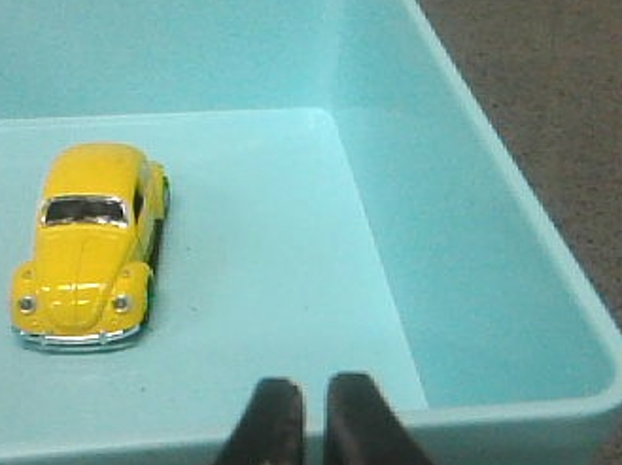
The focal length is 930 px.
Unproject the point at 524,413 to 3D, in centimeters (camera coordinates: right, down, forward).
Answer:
(3.9, 3.3, 17.1)

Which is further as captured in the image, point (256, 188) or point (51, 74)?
point (51, 74)

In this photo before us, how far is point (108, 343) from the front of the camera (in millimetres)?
329

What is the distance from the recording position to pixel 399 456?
0.089 m

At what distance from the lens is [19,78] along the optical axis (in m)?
0.443

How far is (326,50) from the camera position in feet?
1.486

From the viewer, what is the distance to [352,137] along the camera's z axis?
42.1cm

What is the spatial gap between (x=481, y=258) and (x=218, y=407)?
10.7 cm

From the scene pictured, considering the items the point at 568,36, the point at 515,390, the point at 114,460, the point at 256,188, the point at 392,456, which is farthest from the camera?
the point at 568,36

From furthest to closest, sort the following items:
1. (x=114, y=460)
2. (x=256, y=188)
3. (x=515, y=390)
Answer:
(x=256, y=188) > (x=515, y=390) > (x=114, y=460)

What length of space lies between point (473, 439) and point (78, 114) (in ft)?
1.096

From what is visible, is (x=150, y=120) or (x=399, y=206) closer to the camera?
(x=399, y=206)

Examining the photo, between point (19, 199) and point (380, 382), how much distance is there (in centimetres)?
18.3

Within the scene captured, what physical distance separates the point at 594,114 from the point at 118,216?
0.892 ft

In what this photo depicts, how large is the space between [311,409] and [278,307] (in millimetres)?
249

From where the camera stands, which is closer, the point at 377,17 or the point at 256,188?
the point at 377,17

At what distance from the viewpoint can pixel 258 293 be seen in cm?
35.5

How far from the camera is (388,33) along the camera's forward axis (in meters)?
0.352

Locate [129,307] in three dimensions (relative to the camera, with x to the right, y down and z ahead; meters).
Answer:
(-0.063, 0.026, 0.325)

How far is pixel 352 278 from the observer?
363mm

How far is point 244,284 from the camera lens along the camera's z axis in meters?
0.360

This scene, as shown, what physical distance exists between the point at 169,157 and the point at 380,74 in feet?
0.386

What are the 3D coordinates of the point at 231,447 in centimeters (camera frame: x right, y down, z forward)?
(-0.8, 2.1, 9.2)
